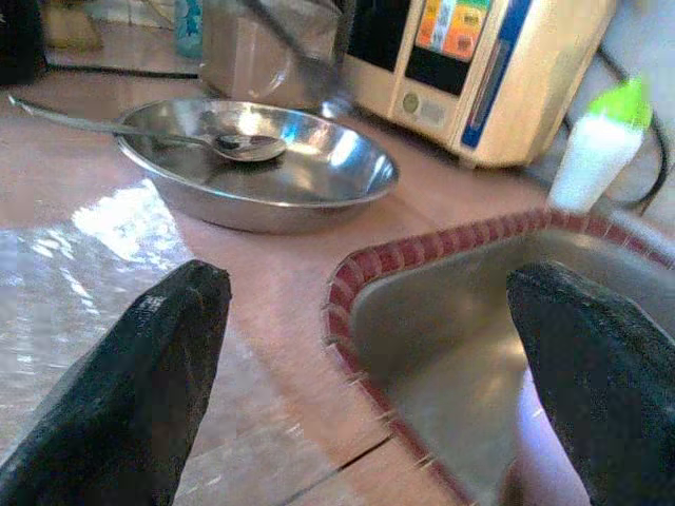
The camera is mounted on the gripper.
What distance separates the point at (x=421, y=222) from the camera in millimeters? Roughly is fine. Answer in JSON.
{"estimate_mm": 306}

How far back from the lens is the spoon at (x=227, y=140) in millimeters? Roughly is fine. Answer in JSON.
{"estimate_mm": 324}

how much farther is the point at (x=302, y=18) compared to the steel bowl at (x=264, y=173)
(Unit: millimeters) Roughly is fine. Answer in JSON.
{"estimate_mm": 78}

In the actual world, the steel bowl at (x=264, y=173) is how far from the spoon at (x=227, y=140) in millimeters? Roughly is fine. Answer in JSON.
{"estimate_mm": 41}

